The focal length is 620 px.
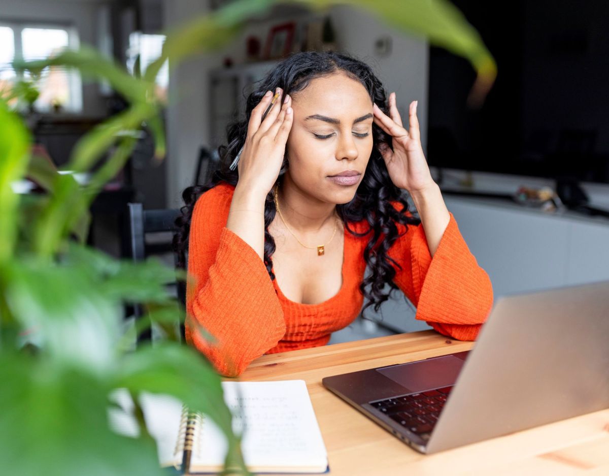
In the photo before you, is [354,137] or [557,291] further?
[354,137]

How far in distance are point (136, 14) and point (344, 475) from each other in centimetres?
663

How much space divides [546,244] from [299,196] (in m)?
1.21

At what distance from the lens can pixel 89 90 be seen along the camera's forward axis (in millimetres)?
8930

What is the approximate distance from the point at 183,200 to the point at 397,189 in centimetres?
51

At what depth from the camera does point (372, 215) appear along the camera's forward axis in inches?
57.5

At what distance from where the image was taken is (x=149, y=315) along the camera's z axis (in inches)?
13.0

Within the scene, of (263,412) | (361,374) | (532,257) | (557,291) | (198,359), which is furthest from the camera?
(532,257)

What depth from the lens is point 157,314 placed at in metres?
0.33

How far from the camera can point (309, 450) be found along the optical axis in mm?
667

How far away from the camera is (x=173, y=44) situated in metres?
0.24

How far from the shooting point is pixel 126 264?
33 centimetres

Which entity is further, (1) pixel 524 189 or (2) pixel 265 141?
(1) pixel 524 189

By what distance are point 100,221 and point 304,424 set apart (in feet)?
11.0

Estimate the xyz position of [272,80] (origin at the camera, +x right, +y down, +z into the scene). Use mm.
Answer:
(-69, -343, 1345)

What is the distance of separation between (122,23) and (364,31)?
435cm

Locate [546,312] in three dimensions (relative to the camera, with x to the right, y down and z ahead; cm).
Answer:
(25, 8, 64)

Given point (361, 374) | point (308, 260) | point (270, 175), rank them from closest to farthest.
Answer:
1. point (361, 374)
2. point (270, 175)
3. point (308, 260)

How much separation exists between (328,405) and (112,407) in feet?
2.04

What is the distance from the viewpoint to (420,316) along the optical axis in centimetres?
121

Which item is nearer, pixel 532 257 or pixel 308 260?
pixel 308 260

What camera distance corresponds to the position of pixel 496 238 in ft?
8.02

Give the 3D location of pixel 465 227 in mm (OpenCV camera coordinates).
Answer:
(674, -45, 2592)
